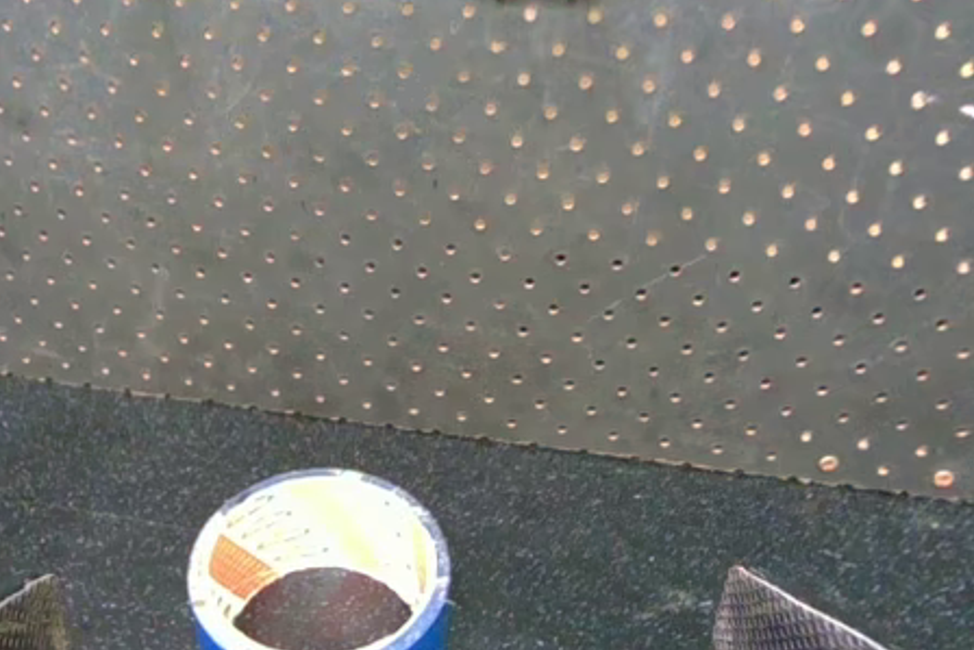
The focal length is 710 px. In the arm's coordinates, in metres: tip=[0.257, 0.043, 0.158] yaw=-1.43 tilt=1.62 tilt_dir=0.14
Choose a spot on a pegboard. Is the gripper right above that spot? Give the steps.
Pegboard: at (459, 227)
Going straight down, the gripper lands: below the image
Gap right in the image ≈ 0.015 m
Gap up in the image ≈ 0.248 m
Image right, in the arm's axes = (cos(yaw), sin(yaw)) = (cos(-1.43), sin(-1.43)) = (0.140, -0.990)
Image up, in the arm's axes = (-sin(yaw), cos(yaw)) = (0.990, 0.140)
Move = gap right · image right + gap up · image up = 0.015 · (0.140, -0.990) + 0.248 · (0.990, 0.140) = (0.248, 0.020) m
Goal = tip + move = (0.257, 0.043) + (0.248, 0.020) = (0.505, 0.063) m
Length of the move = √(0.248² + 0.020²) = 0.249 m
Lined up (within 0.02 m)? 0.249 ≥ 0.02, so no
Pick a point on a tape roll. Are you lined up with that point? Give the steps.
Tape roll: at (325, 607)
Going straight down, the gripper lands: below the image
Gap right in the image ≈ -0.032 m
Gap up in the image ≈ 0.116 m
Image right, in the arm's axes = (cos(yaw), sin(yaw)) = (cos(-1.43), sin(-1.43)) = (0.140, -0.990)
Image up, in the arm's axes = (-sin(yaw), cos(yaw)) = (0.990, 0.140)
Move = gap right · image right + gap up · image up = -0.032 · (0.140, -0.990) + 0.116 · (0.990, 0.140) = (0.110, 0.048) m
Goal = tip + move = (0.257, 0.043) + (0.110, 0.048) = (0.367, 0.091) m
Length of the move = √(0.110² + 0.048²) = 0.120 m
Lined up (within 0.02 m)? 0.120 ≥ 0.02, so no
